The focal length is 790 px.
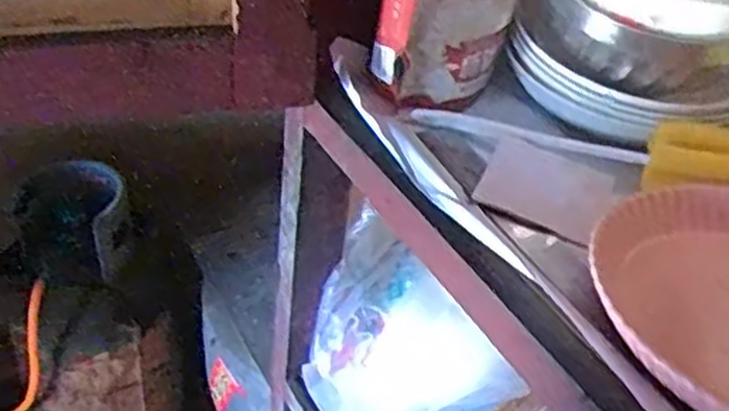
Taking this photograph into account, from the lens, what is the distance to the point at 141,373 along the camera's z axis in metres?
1.531

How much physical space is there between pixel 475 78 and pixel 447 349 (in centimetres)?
26.7

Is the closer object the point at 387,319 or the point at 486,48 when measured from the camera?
the point at 486,48

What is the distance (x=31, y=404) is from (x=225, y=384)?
1.434 feet

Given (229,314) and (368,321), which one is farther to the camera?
(229,314)

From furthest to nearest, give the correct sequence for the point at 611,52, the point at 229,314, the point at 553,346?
the point at 229,314
the point at 611,52
the point at 553,346

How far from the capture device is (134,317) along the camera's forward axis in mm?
1489

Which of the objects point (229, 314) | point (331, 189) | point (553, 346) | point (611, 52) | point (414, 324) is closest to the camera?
point (553, 346)

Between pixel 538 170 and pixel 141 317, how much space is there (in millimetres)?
1147

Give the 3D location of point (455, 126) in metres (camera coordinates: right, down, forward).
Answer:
(0.061, -0.053, 0.542)

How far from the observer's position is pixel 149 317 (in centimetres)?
149.7

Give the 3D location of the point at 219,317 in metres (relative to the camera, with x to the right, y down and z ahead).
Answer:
(-0.251, 0.194, 1.356)

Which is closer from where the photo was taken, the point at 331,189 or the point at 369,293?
the point at 331,189

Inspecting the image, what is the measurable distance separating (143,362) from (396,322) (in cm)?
94.6

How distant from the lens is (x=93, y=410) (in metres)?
1.551

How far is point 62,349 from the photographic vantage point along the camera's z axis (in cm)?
148.0

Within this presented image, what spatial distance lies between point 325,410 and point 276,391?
0.064 m

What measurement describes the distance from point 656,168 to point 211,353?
0.984 meters

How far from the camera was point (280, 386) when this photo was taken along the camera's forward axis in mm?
788

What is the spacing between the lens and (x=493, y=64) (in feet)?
1.849

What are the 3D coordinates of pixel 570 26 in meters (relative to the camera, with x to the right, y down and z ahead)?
(0.137, -0.120, 0.544)

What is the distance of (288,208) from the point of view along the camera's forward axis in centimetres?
65.6

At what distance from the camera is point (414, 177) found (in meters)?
0.502
